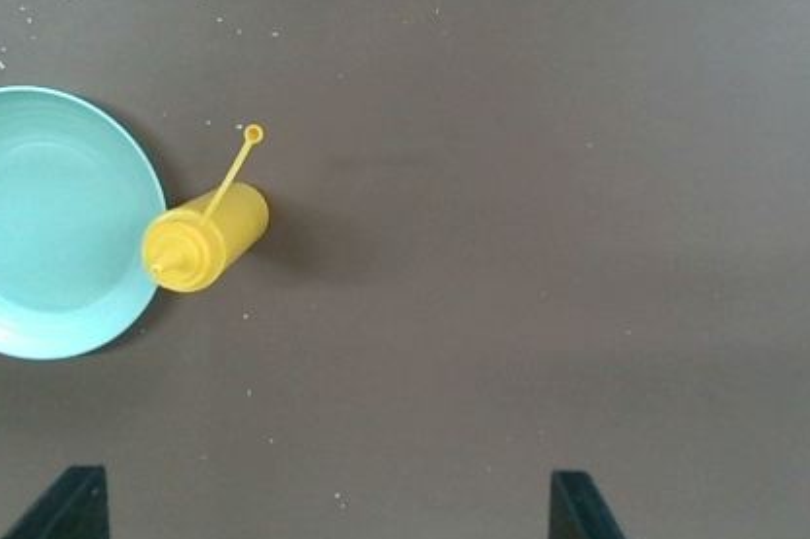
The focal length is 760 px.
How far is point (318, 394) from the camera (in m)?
0.577
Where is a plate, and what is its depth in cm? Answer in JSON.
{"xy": [28, 195], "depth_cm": 55.3}
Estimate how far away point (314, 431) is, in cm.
58.2
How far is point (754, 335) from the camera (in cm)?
56.5
